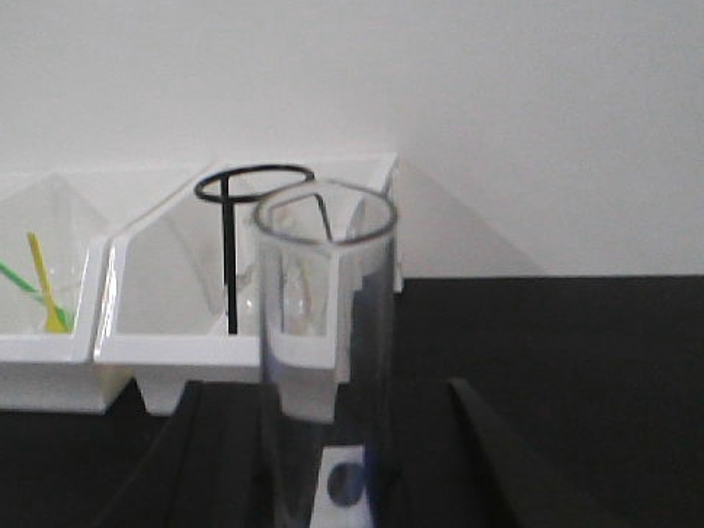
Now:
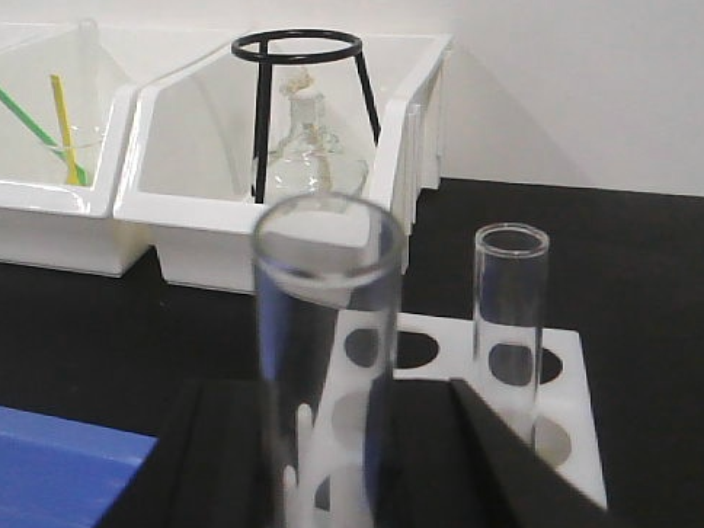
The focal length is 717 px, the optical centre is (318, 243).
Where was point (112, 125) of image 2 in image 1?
[88, 273]
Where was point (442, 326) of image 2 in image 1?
hidden
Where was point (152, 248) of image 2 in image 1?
[132, 380]
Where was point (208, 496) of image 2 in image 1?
on the gripper
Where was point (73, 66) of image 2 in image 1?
[48, 211]
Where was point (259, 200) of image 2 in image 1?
[233, 328]
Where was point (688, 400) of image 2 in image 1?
[649, 485]
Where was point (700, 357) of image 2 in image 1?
[656, 439]
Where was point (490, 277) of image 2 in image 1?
hidden
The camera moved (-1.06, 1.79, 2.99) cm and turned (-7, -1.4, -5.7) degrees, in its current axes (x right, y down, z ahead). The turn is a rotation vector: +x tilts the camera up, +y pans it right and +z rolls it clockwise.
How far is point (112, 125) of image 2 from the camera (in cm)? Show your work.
In image 1: (88, 273)
Lens distortion: small
Without the rotation = (88, 273) rotated by (7, 1.4, 5.7) degrees = (109, 163)
Disparity in y = 163 - 125 = 38 px
Pixels from centre = 163 - 243 = -80 px
Depth = (focal length * move down - pixels from centre * move ahead) / disparity = (717 * 1.79 - (-80) * 2.99) / 38 = (1283.43 - (-239.2)) / 38 = 1522.63 / 38 = 40.1 cm
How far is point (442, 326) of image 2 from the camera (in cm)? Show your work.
In image 1: hidden, so can't triangulate
Depth by eye ~ 21.9 cm
